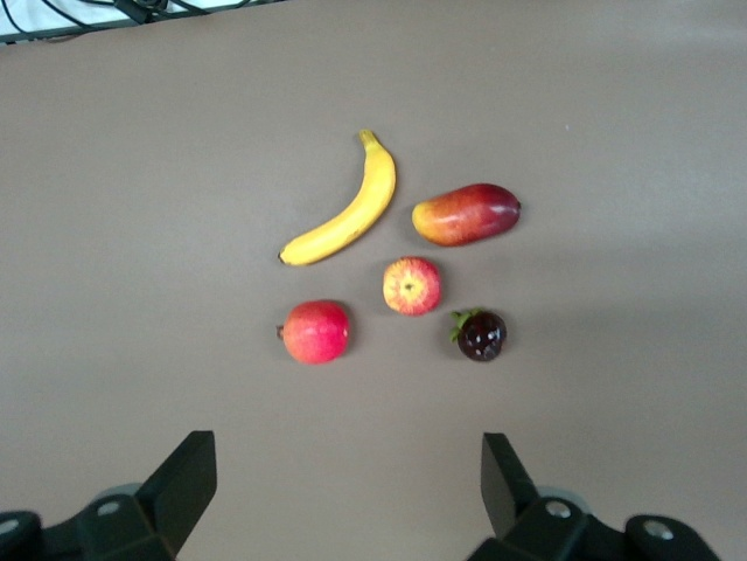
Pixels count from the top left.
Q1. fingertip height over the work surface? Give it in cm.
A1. Roughly 42 cm.

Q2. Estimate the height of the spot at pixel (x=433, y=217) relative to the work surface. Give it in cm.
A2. Roughly 5 cm.

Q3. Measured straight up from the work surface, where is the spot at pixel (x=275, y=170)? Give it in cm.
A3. Roughly 0 cm.

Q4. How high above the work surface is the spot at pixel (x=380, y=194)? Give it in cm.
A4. Roughly 3 cm.

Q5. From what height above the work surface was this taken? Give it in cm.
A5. Roughly 57 cm.

